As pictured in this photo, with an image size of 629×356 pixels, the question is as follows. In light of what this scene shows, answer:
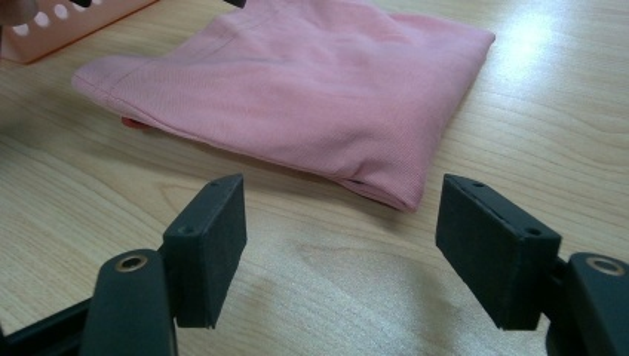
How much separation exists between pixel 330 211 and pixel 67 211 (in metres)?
0.11

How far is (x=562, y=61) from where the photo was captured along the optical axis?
0.20 m

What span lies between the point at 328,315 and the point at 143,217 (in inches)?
3.42

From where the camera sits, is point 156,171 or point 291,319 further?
point 156,171

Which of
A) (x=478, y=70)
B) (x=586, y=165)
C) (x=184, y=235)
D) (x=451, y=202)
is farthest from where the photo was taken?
(x=478, y=70)

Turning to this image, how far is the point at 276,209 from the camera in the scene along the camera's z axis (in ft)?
0.44

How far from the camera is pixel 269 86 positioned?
0.14m

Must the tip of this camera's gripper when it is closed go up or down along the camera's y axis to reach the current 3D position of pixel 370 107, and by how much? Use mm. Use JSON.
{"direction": "up", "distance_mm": 37}

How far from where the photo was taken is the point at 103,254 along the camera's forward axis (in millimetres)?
124

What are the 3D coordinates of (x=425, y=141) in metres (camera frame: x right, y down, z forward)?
(0.043, -0.014, 0.125)

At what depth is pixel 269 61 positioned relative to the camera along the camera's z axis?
6.41 inches

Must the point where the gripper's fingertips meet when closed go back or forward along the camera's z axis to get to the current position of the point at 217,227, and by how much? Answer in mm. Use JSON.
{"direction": "back", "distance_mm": 38}

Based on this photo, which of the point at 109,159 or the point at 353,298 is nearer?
the point at 353,298

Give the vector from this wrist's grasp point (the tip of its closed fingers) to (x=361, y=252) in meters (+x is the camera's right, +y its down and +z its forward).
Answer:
(0.009, 0.019, 0.007)

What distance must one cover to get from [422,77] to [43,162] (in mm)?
188

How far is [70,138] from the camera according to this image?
17.1 cm

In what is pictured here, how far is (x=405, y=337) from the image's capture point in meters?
0.10

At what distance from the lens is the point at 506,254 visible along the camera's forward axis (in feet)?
0.23

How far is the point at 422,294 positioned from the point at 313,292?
37 mm

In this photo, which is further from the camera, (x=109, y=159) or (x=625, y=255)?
(x=109, y=159)

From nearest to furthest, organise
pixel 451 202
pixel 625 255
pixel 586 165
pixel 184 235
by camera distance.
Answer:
pixel 184 235, pixel 451 202, pixel 625 255, pixel 586 165

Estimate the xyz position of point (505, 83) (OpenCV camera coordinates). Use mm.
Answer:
(112, -56, 187)

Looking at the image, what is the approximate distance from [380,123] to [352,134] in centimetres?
1.2

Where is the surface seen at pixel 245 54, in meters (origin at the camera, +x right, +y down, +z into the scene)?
(-0.038, -0.069, 0.179)

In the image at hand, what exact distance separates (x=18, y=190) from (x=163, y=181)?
0.07 meters

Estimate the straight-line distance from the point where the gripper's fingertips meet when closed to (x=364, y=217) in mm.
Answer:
22

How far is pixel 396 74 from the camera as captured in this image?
0.15m
